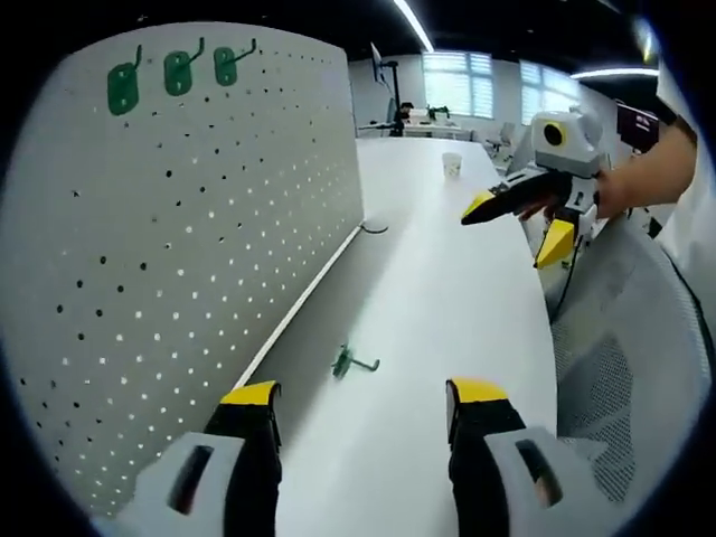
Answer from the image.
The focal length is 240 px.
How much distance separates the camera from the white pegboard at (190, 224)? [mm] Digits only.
154
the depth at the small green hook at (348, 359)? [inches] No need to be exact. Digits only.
10
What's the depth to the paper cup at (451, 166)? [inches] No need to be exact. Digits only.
28
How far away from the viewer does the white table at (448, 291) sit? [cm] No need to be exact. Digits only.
32
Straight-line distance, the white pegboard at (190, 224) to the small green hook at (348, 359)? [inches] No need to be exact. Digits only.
8
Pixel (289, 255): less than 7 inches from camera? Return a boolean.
False
